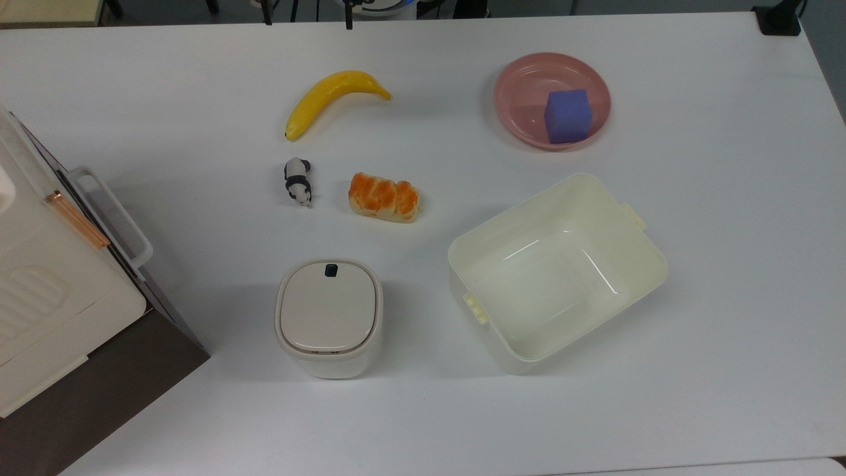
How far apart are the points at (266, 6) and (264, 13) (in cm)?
0.9
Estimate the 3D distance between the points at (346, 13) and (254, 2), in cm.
10.1
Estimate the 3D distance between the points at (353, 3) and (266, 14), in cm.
10.3
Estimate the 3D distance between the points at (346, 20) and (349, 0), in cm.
3.2
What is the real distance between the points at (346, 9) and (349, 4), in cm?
1.0
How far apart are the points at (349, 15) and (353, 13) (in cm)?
0.6
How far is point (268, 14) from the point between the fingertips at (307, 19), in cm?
4.4
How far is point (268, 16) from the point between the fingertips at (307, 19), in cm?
4.4
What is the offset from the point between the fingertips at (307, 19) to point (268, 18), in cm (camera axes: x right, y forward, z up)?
-4.2, -1.1, -0.3
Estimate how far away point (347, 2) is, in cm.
64.4
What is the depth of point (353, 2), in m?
0.646
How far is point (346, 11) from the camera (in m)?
0.659
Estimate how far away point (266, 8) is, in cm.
66.1
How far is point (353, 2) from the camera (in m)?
0.644
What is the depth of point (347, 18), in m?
0.669
